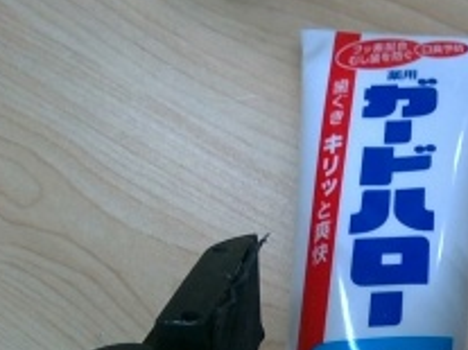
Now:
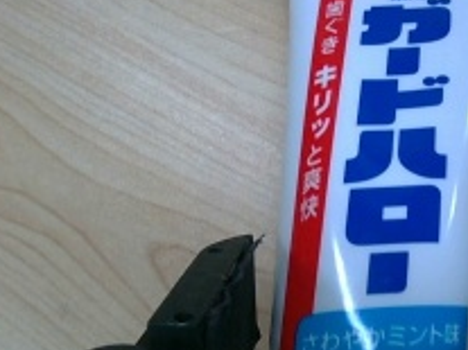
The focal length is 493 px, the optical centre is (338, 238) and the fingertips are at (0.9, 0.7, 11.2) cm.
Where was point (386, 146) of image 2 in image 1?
[384, 203]
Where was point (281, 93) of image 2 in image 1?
[293, 153]
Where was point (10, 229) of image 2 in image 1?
[51, 267]
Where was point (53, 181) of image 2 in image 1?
[91, 226]
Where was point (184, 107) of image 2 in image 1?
[208, 163]
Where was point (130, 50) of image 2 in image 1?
[161, 113]
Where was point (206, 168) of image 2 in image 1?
[226, 216]
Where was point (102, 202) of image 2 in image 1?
[134, 244]
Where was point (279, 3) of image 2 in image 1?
[291, 76]
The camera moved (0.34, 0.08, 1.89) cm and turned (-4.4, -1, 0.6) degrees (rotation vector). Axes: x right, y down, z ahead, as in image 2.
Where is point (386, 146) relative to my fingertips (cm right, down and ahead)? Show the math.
In image 1: (384, 203)
Lens distortion: small
With the camera's turn undone = (384, 203) rotated by (4.4, 1, -0.6) degrees = (393, 164)
Shift in y = 164 - 146 = 18 px
Pixels from centre = 164 - 238 = -74 px
Depth = (focal length * move down - pixels from centre * move ahead) / shift = (493 * 0.08 - (-74) * 1.89) / 18 = (39.44 - (-139.86)) / 18 = 179.3 / 18 = 10.0 cm
Right of the camera = (x - centre x) * depth / focal length = (386 - 338) * 10.0 / 493 = 1.0 cm
Down from the camera = (y - centre y) * depth / focal length = (146 - 238) * 10.0 / 493 = -1.9 cm
From the fingertips = (right, down, depth) - fingertips = (1.0, -1.9, 10.0) - (0.9, 0.7, 11.2) = (0.1, -2.6, -1.2) cm
Between the fingers? no
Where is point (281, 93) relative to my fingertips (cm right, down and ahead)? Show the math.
In image 1: (293, 153)
Lens distortion: small
With the camera's turn undone = (293, 153) rotated by (4.4, 1, -0.6) degrees = (300, 114)
Shift in y = 114 - 93 = 21 px
Pixels from centre = 114 - 238 = -124 px
Depth = (focal length * move down - pixels from centre * move ahead) / shift = (493 * 0.08 - (-124) * 1.89) / 21 = (39.44 - (-234.36)) / 21 = 273.8 / 21 = 13.0 cm
Right of the camera = (x - centre x) * depth / focal length = (281 - 338) * 13.0 / 493 = -1.5 cm
Down from the camera = (y - centre y) * depth / focal length = (93 - 238) * 13.0 / 493 = -3.8 cm
From the fingertips = (right, down, depth) - fingertips = (-1.5, -3.8, 13.0) - (0.9, 0.7, 11.2) = (-2.4, -4.5, 1.8) cm
Between the fingers? no
